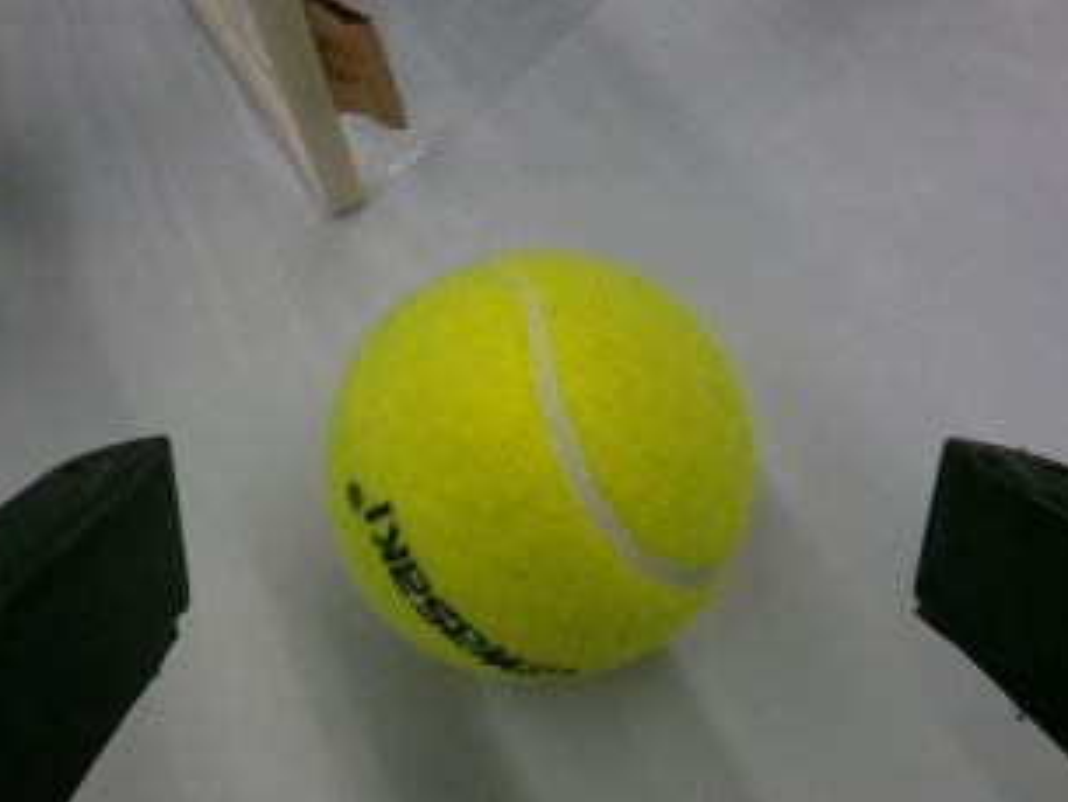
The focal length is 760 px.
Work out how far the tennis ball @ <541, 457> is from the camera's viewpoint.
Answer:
Looks like 91 millimetres.
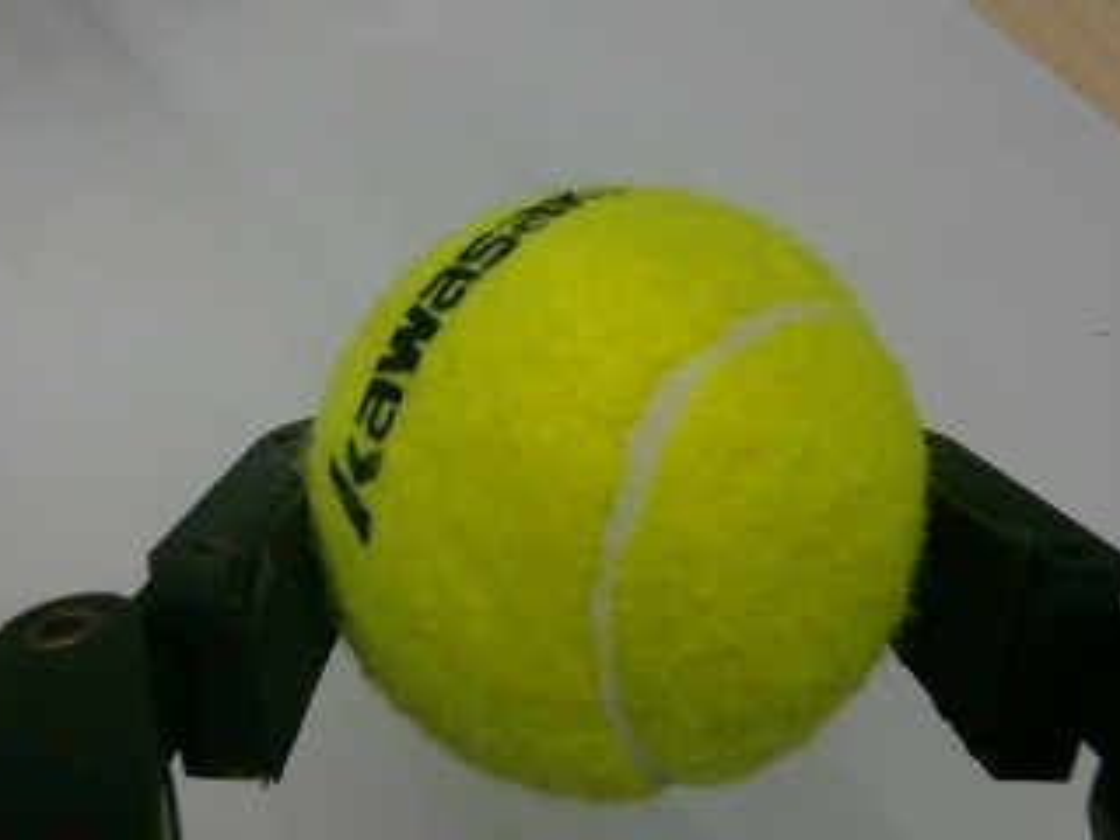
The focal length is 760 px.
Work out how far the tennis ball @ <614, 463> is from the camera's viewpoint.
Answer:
Looks like 61 millimetres.
